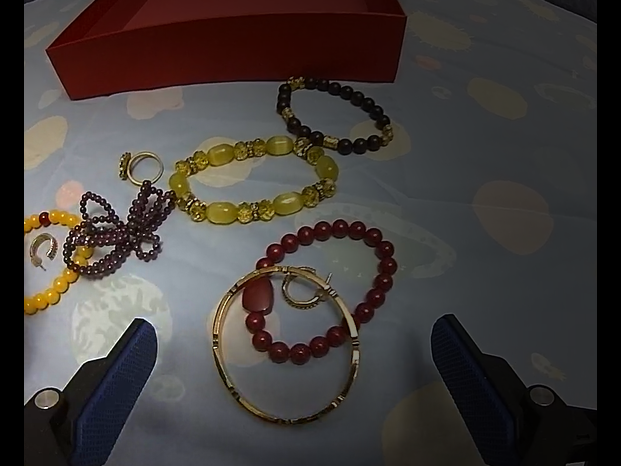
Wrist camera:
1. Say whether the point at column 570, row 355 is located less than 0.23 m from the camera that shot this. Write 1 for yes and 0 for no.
1
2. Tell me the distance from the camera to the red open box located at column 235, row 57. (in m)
0.202 m
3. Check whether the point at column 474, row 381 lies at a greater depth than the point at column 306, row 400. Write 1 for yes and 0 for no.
0
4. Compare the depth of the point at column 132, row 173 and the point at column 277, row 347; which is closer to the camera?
The point at column 277, row 347
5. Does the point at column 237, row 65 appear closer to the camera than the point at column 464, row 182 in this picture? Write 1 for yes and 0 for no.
0
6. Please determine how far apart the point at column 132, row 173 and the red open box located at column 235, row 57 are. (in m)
0.095 m
